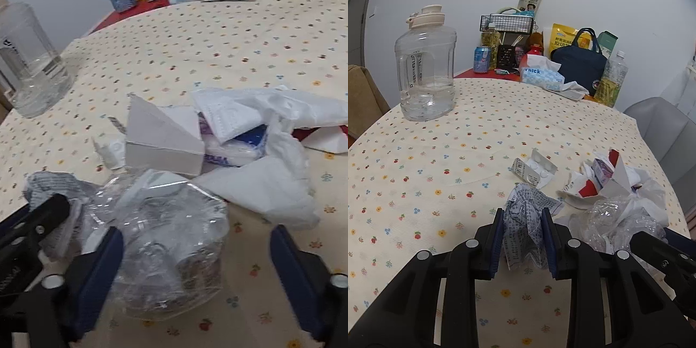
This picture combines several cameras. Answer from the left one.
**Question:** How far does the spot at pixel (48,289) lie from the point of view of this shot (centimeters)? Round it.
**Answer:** 7 centimeters

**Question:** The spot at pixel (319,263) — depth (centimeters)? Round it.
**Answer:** 8 centimeters

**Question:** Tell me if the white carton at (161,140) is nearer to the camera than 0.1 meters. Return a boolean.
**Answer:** False

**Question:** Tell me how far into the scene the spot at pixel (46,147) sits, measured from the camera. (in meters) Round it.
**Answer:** 0.32 meters

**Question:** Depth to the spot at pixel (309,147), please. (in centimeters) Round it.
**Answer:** 18 centimeters

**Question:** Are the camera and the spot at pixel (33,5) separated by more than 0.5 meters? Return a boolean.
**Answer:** True

